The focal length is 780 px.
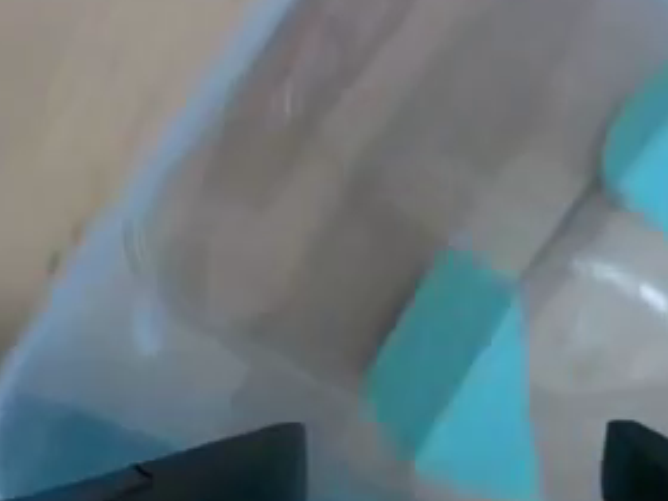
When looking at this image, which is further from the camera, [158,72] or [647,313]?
[647,313]

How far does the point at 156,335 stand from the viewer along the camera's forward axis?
6.67 inches

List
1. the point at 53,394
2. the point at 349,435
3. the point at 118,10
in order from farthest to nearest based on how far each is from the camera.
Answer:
the point at 349,435, the point at 53,394, the point at 118,10

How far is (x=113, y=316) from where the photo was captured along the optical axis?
166 mm

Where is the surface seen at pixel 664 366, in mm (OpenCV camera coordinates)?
(89, 31, 200)

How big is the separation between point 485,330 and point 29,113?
0.315 ft

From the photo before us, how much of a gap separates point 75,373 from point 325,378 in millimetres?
55

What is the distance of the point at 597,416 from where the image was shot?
0.662 ft

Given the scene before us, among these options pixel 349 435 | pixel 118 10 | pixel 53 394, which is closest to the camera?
pixel 118 10

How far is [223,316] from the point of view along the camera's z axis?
0.561ft

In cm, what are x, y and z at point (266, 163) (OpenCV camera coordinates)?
(-1.3, -1.7, 16.1)

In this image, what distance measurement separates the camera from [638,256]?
0.613 feet

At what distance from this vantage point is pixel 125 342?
16.9 centimetres

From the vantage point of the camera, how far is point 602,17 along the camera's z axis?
0.16m

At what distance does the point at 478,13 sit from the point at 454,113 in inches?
0.79

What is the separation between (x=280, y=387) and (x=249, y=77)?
70 millimetres

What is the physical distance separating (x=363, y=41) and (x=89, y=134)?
0.183 feet

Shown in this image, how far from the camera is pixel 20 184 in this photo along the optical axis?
154 mm

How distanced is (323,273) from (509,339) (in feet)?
0.14

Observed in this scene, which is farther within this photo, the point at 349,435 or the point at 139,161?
the point at 349,435

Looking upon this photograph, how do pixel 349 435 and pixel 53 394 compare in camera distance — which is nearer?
pixel 53 394

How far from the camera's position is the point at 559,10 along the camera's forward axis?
16.2 centimetres

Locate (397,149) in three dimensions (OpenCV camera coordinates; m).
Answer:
(0.014, -0.021, 0.166)
